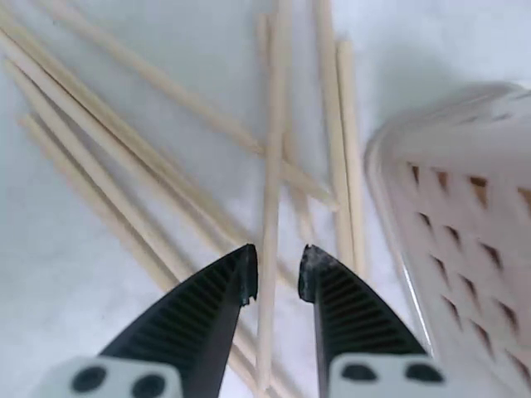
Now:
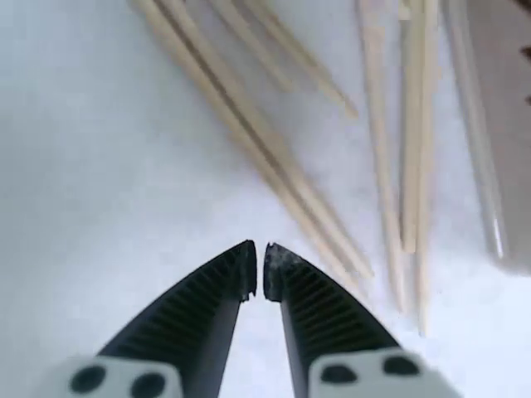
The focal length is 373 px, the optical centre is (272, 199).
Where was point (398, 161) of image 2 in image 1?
hidden
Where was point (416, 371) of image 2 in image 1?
on the gripper
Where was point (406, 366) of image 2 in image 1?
on the gripper
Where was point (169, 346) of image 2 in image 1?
on the gripper
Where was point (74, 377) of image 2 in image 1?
on the gripper
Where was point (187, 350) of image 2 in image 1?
on the gripper
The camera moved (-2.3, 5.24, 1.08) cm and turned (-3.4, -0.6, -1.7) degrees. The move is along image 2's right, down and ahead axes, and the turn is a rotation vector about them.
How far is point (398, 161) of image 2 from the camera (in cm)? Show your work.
In image 1: hidden, so can't triangulate
Depth ~ 15.6 cm
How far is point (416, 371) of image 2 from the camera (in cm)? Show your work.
In image 1: it moves with the camera, so can't triangulate
Depth ~ 7.5 cm
